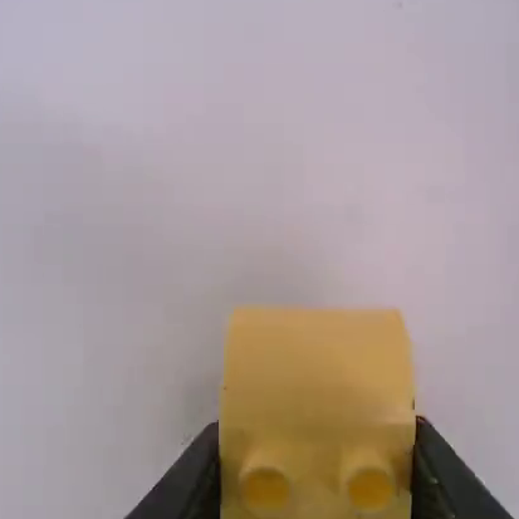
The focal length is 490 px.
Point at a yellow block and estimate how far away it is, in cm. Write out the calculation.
Position in the image: (319, 415)
Opposite edges: (220, 436), (414, 436)
Apparent size = 414 - 220 = 194 px
Physical size ≈ 3.2 cm
Depth = focal length · physical size / apparent size = 490 · 3.2 / 194 = 8.1 cm
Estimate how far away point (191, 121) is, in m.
0.17
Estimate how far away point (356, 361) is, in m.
0.08
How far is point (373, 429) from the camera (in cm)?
7.9
